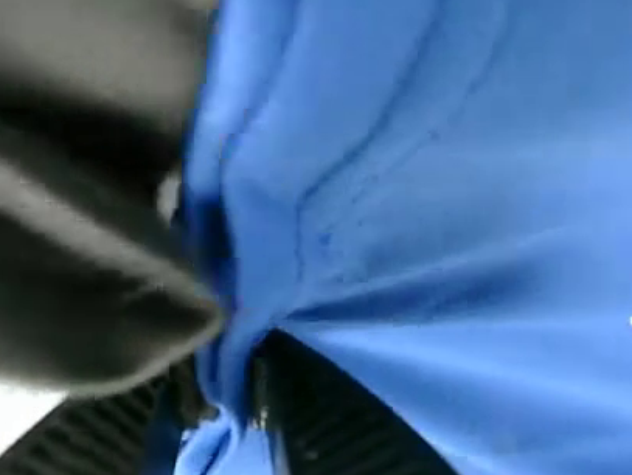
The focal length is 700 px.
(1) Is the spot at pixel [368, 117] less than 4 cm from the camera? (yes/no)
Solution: no
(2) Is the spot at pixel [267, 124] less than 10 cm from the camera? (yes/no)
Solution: yes
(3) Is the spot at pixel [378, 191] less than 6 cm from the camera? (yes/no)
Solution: no
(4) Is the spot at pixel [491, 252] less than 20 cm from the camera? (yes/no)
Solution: yes
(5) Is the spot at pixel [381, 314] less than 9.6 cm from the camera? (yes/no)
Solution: no
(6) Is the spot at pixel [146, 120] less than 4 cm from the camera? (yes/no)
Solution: no
